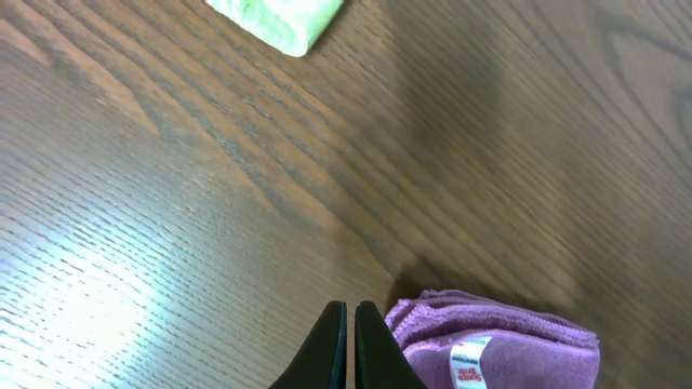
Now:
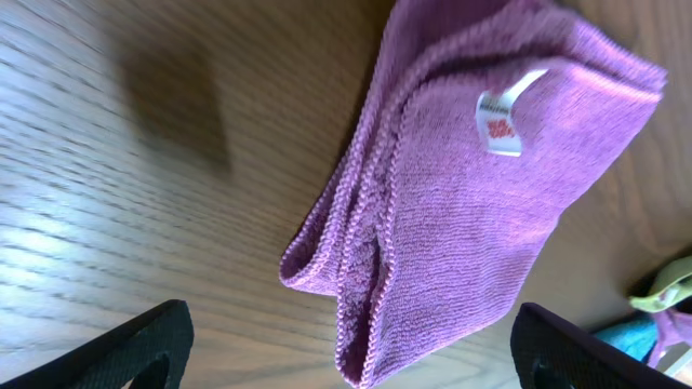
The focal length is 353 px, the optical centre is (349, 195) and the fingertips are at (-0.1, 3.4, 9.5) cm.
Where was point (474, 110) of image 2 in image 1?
[447, 361]
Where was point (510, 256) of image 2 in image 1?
out of view
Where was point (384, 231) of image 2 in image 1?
out of view
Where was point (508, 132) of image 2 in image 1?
[476, 377]
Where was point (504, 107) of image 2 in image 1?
[472, 359]
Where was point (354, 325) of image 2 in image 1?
out of view
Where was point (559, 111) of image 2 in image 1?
[521, 362]
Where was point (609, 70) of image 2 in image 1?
[548, 335]
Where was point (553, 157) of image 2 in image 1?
out of view
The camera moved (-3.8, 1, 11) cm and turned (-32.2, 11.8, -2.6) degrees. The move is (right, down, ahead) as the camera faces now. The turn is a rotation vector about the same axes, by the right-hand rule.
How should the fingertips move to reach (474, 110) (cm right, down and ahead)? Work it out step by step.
Match in image 1: (447, 361)
Lens distortion: small
Without the rotation = (447, 361) rotated by (32.2, -11.8, 2.6) degrees = (363, 151)
Parallax in x = 363 − 474 = -111 px
Pixels from centre = 363 − 349 = 14 px
Depth = (focal length × move right − pixels from centre × move ahead) / parallax = (353 × (-3.8) − 14 × 11) / (-111) = (-1341.4 − 154) / (-111) = -1495.4 / (-111) = 13.5 cm
Right of the camera = (x − centre x) × depth / focal length = (474 − 349) × 13.5 / 353 = 4.8 cm
Down from the camera = (y − centre y) × depth / focal length = (110 − 195) × 13.5 / 353 = -3.3 cm
From the fingertips = (right, down, depth) − fingertips = (4.8, -3.3, 13.5) − (-0.1, 3.4, 9.5) = (4.9, -6.7, 4.0) cm
Between the fingers? no
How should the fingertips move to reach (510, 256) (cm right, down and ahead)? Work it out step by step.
Match in image 1: out of view, so can't triangulate
Depth by eye ≈ 19.3 cm
Right of the camera = (x − centre x) × depth / focal length = (510 − 349) × 19.3 / 353 = 8.8 cm
Down from the camera = (y − centre y) × depth / focal length = (256 − 195) × 19.3 / 353 = 3.3 cm
From the fingertips = (right, down, depth) − fingertips = (8.8, 3.3, 19.3) − (-0.1, 3.4, 9.5) = (8.9, -0.1, 9.8) cm
Between the fingers? no
